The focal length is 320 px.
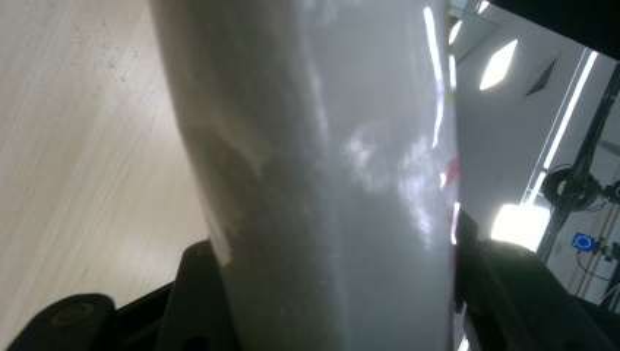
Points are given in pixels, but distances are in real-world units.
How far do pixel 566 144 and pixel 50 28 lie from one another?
2847 millimetres

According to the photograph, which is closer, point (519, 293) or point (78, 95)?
point (519, 293)

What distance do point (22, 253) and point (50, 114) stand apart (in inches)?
3.43

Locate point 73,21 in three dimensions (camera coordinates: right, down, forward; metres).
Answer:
(-0.123, -0.081, 0.165)

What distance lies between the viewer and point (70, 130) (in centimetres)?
18.7

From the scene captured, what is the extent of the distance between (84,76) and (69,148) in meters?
0.044

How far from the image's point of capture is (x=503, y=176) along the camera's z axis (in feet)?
8.502

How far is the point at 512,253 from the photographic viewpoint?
2.83 inches

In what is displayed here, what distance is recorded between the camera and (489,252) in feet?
0.236

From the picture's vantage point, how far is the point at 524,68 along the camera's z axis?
2.569 metres

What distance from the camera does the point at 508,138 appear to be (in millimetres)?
2586

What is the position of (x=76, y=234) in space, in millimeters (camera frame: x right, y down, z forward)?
(-160, 41, 216)

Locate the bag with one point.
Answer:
[329,167]

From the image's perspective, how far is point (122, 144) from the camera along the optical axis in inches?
8.82

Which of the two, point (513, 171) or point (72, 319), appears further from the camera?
point (513, 171)

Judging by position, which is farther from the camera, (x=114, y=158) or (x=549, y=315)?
(x=114, y=158)

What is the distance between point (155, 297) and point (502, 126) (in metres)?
3.066

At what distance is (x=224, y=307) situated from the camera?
60mm
